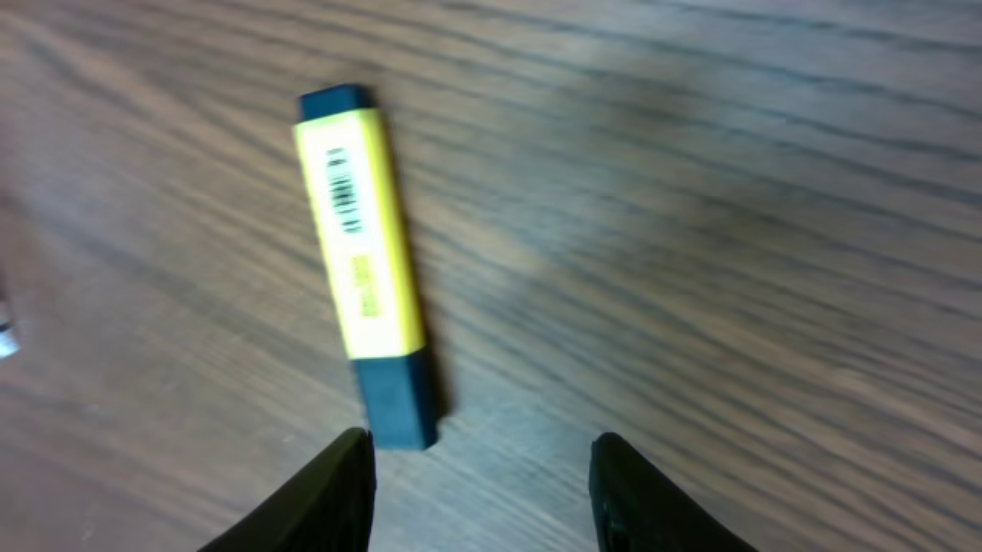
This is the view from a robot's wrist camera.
Input: alignment move for the yellow marker near (346, 158) (m)? Roughly is fine.
Output: 0.04 left, 0.04 up
Input: What's the distance to the yellow marker near (346, 158) from the camera position (m)? Roughly is fine. Number only.
Output: 0.14
